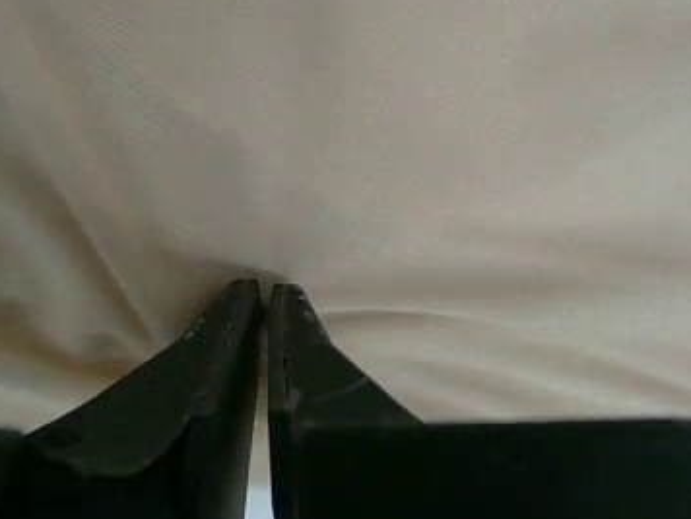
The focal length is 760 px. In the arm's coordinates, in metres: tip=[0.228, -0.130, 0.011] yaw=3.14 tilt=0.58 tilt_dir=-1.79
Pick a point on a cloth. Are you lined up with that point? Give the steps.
Cloth: at (507, 45)
Spot straight below the gripper: (271, 288)
Offset right in the image: about 0.046 m
Offset up in the image: about 0.047 m
Image right, in the arm's axes = (cos(yaw), sin(yaw)) = (cos(3.14), sin(3.14)) = (-1.000, 0.002)
Image up, in the arm's axes = (-sin(yaw), cos(yaw)) = (-0.002, -1.000)
Move = offset right * image right + offset up * image up = 0.046 * (-1.000, 0.002) + 0.047 * (-0.002, -1.000) = (-0.046, -0.047) m
Target = tip + move = (0.228, -0.130) + (-0.046, -0.047) = (0.182, -0.177) m
Length of the move = sqrt((-0.046)^2 + (-0.047)^2) = 0.066 m
Lined up (within 0.02 m)? 0.066 >= 0.02, so no
